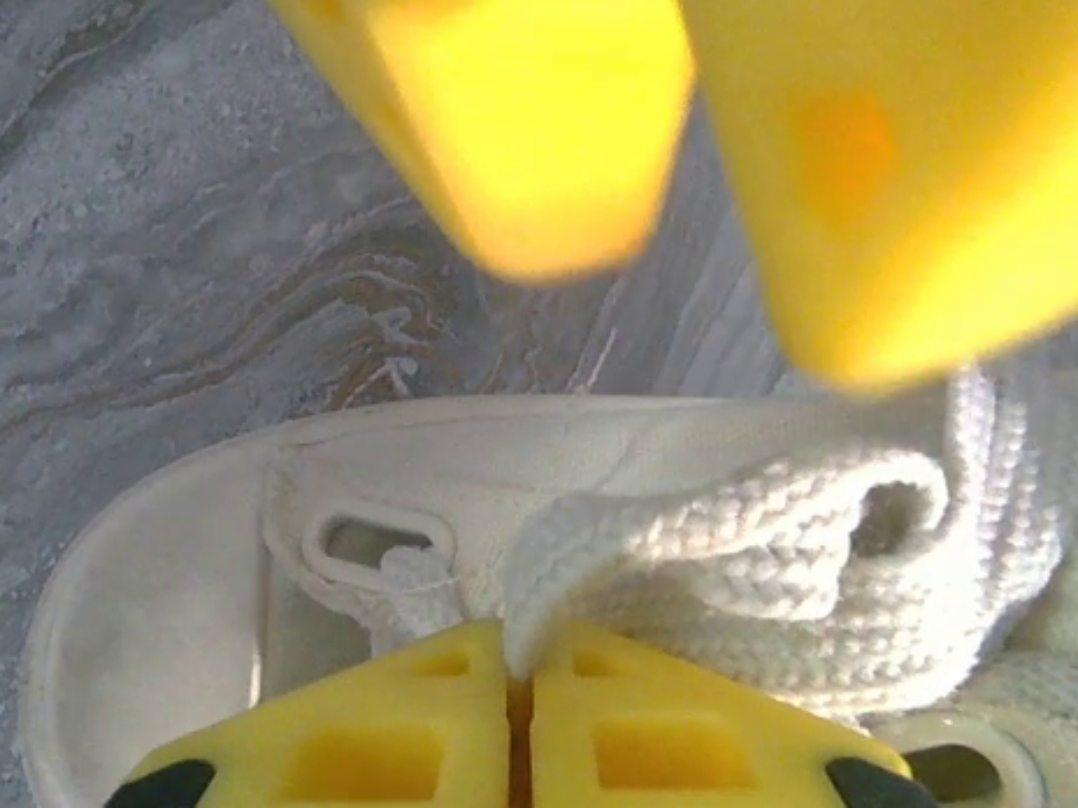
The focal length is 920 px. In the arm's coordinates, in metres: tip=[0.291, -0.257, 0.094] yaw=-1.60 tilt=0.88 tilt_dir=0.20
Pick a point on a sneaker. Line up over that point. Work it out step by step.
Sneaker: pixel (149, 586)
Where the gripper would land: (638, 695)
Offset right in the image: about -0.063 m
Offset up in the image: about 0.013 m
Image right, in the arm's axes = (cos(yaw), sin(yaw)) = (cos(-1.60), sin(-1.60)) = (-0.029, -1.000)
Image up, in the arm's axes = (-sin(yaw), cos(yaw)) = (1.000, -0.029)
Move = offset right * image right + offset up * image up = -0.063 * (-0.029, -1.000) + 0.013 * (1.000, -0.029) = (0.015, 0.063) m
Target = tip + move = (0.291, -0.257) + (0.015, 0.063) = (0.306, -0.194) m
Length of the move = sqrt(0.015^2 + 0.063^2) = 0.065 m
Lined up to begin with (within 0.02 m)? 0.065 >= 0.02, so no
